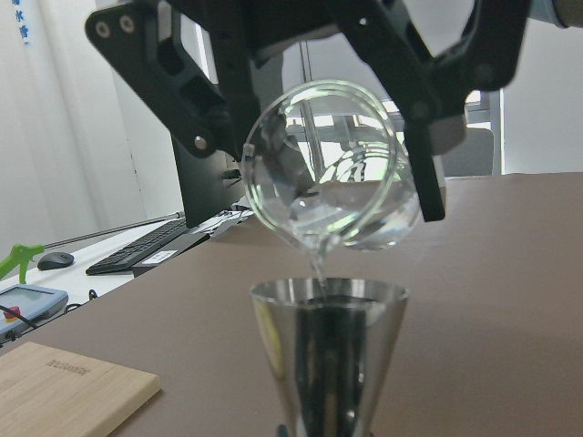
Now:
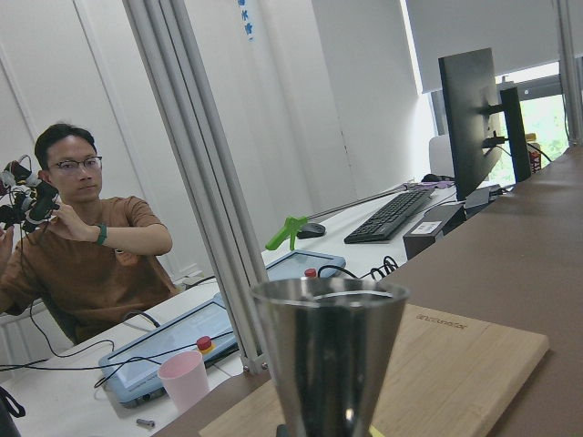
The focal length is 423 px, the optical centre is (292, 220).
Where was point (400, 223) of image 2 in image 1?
[152, 251]
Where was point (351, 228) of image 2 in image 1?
[100, 258]
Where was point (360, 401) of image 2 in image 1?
on the gripper
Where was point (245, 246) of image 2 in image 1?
out of view
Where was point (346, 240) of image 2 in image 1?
[88, 271]
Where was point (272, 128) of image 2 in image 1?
[53, 145]
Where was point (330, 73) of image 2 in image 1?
[118, 92]
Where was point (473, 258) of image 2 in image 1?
[166, 289]
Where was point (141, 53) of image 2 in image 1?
out of view
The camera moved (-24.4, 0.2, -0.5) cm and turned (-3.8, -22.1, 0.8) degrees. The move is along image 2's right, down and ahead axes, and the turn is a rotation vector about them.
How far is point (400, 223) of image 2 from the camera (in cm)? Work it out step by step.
In image 1: (152, 251)
Lens distortion: small
With the camera's turn undone = (152, 251) rotated by (3.8, 22.1, -0.8) degrees = (320, 222)
Disparity in x = 320 - 400 = -80 px
Pixels from centre = 320 - 292 = 28 px
Depth = (focal length * move right - pixels from centre * move ahead) / disparity = (423 * (-24.4) - 28 * (-0.5)) / (-80) = (-10321.2 - (-14)) / (-80) = -10307.2 / (-80) = 128.8 cm
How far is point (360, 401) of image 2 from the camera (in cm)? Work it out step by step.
In image 1: it moves with the camera, so can't triangulate
Estimated depth ~ 11.1 cm
